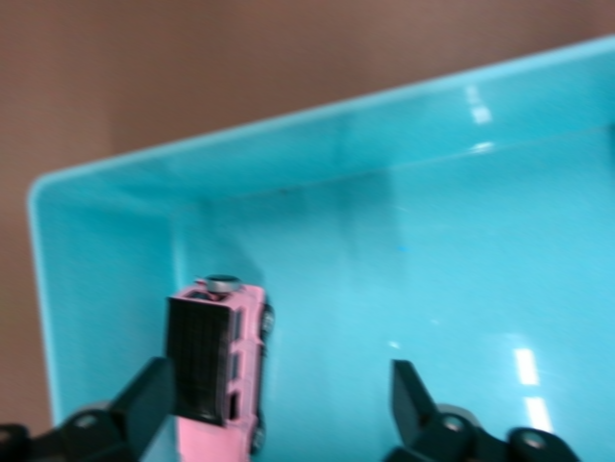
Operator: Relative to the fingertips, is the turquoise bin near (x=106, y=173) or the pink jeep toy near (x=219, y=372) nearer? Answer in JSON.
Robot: {"estimate": "pink jeep toy"}
